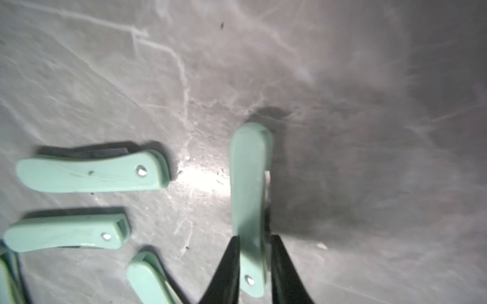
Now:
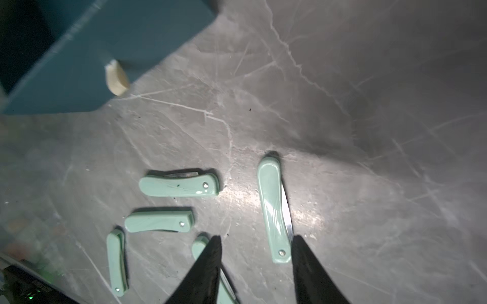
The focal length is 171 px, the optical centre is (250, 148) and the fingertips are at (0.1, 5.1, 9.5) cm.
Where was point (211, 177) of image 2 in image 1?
[151, 157]
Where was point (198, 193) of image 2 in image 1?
[129, 185]
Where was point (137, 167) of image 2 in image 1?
[17, 142]
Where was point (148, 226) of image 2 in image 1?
[48, 242]
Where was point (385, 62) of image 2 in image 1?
out of view
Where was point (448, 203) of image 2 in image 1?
out of view
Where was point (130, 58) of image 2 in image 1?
out of view
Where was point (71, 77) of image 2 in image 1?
out of view
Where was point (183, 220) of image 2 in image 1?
[108, 231]
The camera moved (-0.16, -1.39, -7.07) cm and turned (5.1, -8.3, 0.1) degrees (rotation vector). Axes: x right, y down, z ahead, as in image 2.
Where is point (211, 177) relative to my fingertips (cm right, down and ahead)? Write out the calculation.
Match in image 1: (151, 157)
Lens distortion: small
With the camera's turn undone = (151, 157) rotated by (-5.1, 8.3, -0.1) degrees = (181, 171)
Parallax in x = 181 − 211 = -30 px
Pixels from centre = 181 − 250 = -69 px
Depth = (focal length × move right − pixels from centre × move ahead) ÷ parallax = (171 × (-0.16) − (-69) × (-7.07)) ÷ (-30) = (-27.36 − 487.83) ÷ (-30) = -515.19 ÷ (-30) = 17.2 cm
Right of the camera = (x − centre x) × depth ÷ focal length = (211 − 250) × 17.2 ÷ 171 = -3.9 cm
Down from the camera = (y − centre y) × depth ÷ focal length = (177 − 148) × 17.2 ÷ 171 = 2.9 cm
From the fingertips = (right, down, depth) − fingertips = (-3.9, 2.9, 17.2) − (0.1, 5.1, 9.5) = (-4.0, -2.2, 7.7) cm
Between the fingers? no
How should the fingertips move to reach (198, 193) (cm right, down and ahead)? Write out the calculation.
Match in image 1: (129, 185)
Lens distortion: small
With the camera's turn undone = (129, 185) rotated by (-5.1, 8.3, -0.1) degrees = (161, 198)
Parallax in x = 161 − 198 = -37 px
Pixels from centre = 161 − 250 = -89 px
Depth = (focal length × move right − pixels from centre × move ahead) ÷ parallax = (171 × (-0.16) − (-89) × (-7.07)) ÷ (-37) = (-27.36 − 629.23) ÷ (-37) = -656.59 ÷ (-37) = 17.7 cm
Right of the camera ≈ -5.4 cm
Down from the camera ≈ 4.3 cm
From the fingertips = (right, down, depth) − fingertips = (-5.4, 4.3, 17.7) − (0.1, 5.1, 9.5) = (-5.5, -0.8, 8.2) cm
Between the fingers? no
